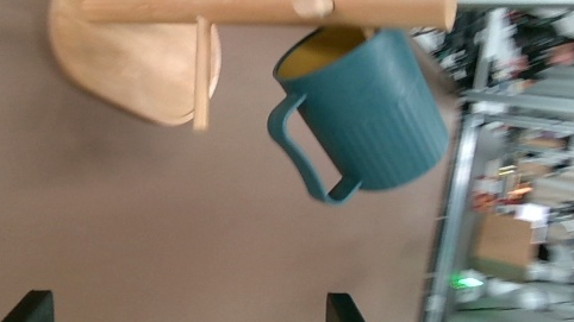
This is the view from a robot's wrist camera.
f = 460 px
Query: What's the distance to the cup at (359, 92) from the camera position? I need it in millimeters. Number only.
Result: 254
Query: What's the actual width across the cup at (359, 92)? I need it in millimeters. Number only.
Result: 93
